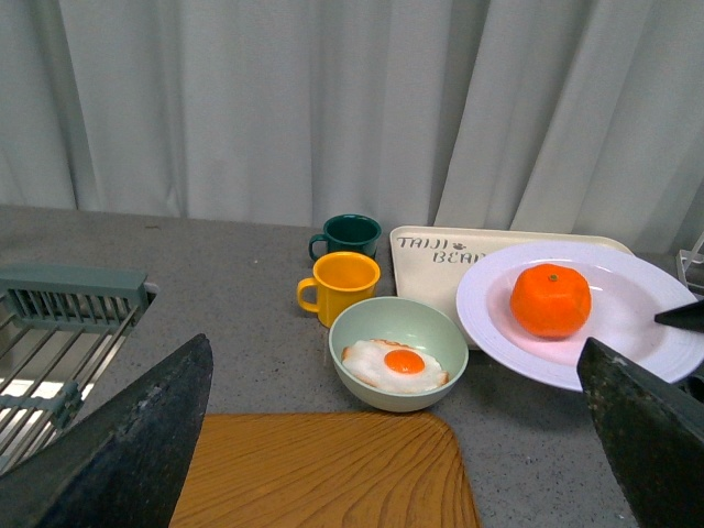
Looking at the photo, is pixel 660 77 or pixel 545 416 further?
pixel 660 77

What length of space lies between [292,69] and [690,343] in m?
0.543

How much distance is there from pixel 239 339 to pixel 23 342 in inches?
12.06

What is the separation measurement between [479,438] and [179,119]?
0.583 metres

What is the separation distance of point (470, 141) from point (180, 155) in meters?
0.438

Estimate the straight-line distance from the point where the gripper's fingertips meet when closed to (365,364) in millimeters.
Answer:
343

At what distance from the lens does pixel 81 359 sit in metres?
0.538

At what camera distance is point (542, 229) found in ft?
2.293

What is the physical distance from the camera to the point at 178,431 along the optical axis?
8.4cm

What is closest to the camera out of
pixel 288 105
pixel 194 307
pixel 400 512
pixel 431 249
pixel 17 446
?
pixel 400 512

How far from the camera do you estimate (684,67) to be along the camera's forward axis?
55.7 cm

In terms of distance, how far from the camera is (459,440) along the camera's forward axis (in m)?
0.401

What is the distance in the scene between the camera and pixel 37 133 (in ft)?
2.170

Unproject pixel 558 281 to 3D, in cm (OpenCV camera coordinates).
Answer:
(20.3, 1.0, 43.0)

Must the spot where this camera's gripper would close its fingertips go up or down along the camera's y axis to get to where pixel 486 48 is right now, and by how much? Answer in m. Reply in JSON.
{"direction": "up", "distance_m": 0.298}

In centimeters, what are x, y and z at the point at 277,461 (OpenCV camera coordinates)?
(-6.0, 15.5, 35.5)

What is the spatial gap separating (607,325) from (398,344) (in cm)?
21.3

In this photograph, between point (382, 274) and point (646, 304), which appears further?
point (382, 274)

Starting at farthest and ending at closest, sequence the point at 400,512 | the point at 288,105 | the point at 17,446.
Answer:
the point at 288,105 → the point at 17,446 → the point at 400,512

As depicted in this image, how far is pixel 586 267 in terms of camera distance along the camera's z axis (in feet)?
1.585

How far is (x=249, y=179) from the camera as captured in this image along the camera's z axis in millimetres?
683

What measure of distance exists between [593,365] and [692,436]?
0.025 meters

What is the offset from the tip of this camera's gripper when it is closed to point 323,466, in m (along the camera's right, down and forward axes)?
(-0.033, 0.140, 0.252)

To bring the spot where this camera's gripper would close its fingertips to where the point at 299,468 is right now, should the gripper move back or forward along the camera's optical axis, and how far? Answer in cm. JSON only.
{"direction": "forward", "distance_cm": 25.0}

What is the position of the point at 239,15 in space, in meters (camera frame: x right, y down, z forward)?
(-0.143, -0.325, 0.556)

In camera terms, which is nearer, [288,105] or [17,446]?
[17,446]

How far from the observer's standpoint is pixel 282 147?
649 millimetres
